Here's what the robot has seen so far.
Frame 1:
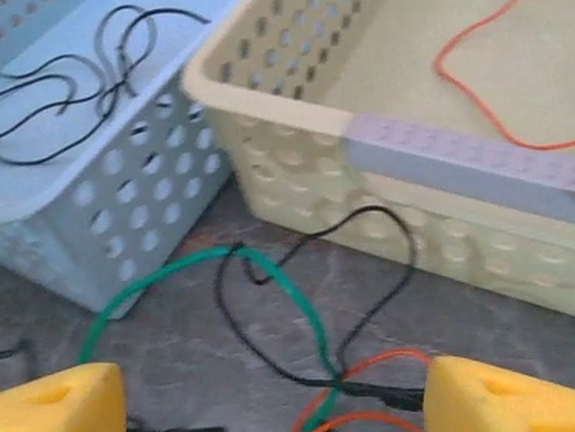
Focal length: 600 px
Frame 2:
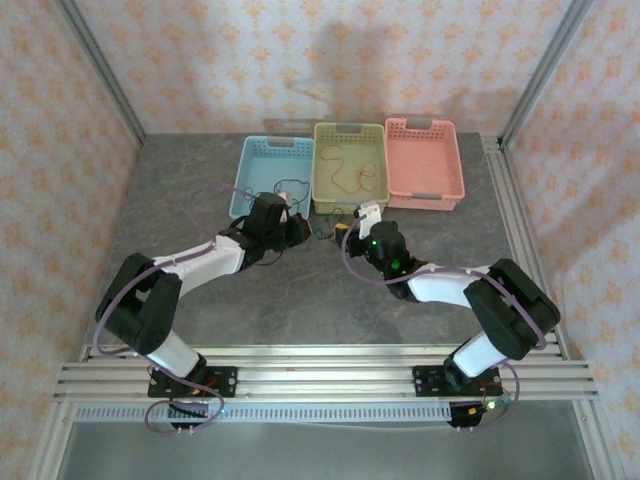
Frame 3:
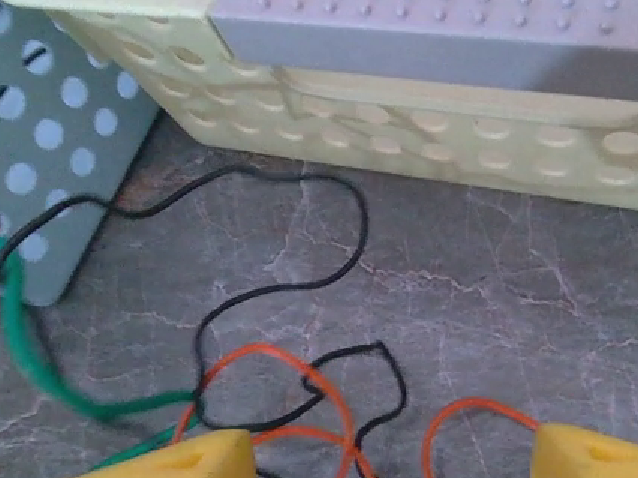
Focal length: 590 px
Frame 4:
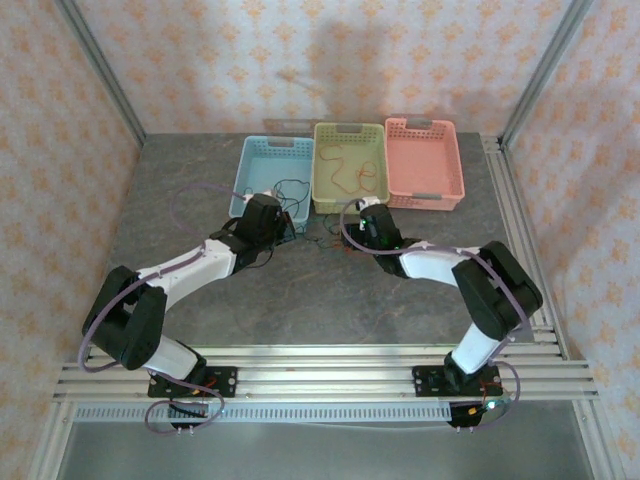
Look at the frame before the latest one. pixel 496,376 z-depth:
147 mm
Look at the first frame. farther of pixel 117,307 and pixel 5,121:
pixel 5,121
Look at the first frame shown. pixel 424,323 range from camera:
226 mm
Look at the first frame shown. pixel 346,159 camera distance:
179 mm
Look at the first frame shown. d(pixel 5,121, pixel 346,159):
242 mm
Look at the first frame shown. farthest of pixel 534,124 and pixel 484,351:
pixel 534,124
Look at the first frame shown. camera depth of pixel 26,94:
350 mm
